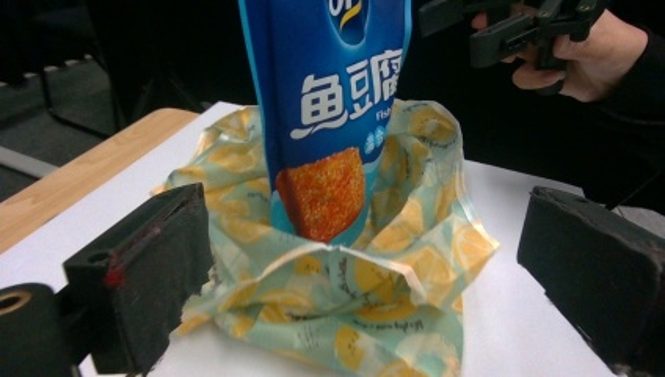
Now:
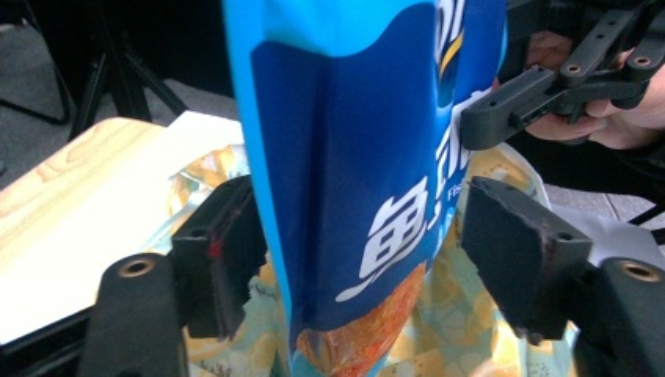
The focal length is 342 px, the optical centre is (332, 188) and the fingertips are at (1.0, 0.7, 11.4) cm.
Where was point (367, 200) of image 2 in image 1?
[298, 66]
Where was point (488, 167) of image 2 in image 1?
[424, 118]
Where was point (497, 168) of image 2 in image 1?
[432, 119]
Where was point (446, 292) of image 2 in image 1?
[395, 208]
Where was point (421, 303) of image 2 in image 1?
[376, 213]
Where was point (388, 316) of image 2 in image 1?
[333, 178]
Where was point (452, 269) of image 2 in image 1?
[402, 197]
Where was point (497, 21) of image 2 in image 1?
[400, 7]
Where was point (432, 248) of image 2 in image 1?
[361, 141]
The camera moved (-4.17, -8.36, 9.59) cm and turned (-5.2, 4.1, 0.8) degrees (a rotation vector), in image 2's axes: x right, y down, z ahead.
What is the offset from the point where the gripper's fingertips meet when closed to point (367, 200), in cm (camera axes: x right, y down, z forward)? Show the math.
Match in image 1: (298, 66)
Lens distortion: small
Without the rotation = (298, 66) rotated by (5.2, -4.1, -0.8) degrees = (269, 29)
Shift in y = 29 - 200 = -171 px
Pixels from centre = 29 - 188 = -159 px
Depth = (focal length × move down - pixels from centre × move ahead) / shift = (342 × (-8.36) - (-159) × 9.59) / (-171) = (-2859.12 - (-1524.81)) / (-171) = -1334.31 / (-171) = 7.8 cm
Right of the camera = (x - centre x) × depth / focal length = (367 - 332) × 7.8 / 342 = 0.8 cm
Down from the camera = (y - centre y) × depth / focal length = (200 - 188) × 7.8 / 342 = 0.3 cm
Offset = (right, down, depth) - fingertips = (0.8, 0.3, 7.8) - (1.0, 0.7, 11.4) = (-0.2, -0.4, -3.6) cm
Between the fingers? maybe
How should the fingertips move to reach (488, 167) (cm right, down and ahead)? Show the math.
Match in image 1: (424, 118)
Lens distortion: small
Without the rotation = (424, 118) rotated by (5.2, -4.1, -0.8) degrees = (399, 85)
Shift in x = 399 - 488 = -89 px
Pixels from centre = 399 - 332 = 67 px
Depth = (focal length × move right - pixels from centre × move ahead) / shift = (342 × (-4.17) - 67 × 9.59) / (-89) = (-1426.14 - 642.53) / (-89) = -2068.67 / (-89) = 23.2 cm
Right of the camera = (x - centre x) × depth / focal length = (488 - 332) × 23.2 / 342 = 10.6 cm
Down from the camera = (y - centre y) × depth / focal length = (167 - 188) × 23.2 / 342 = -1.4 cm
Offset = (right, down, depth) - fingertips = (10.6, -1.4, 23.2) - (1.0, 0.7, 11.4) = (9.6, -2.1, 11.8) cm
Between the fingers? no
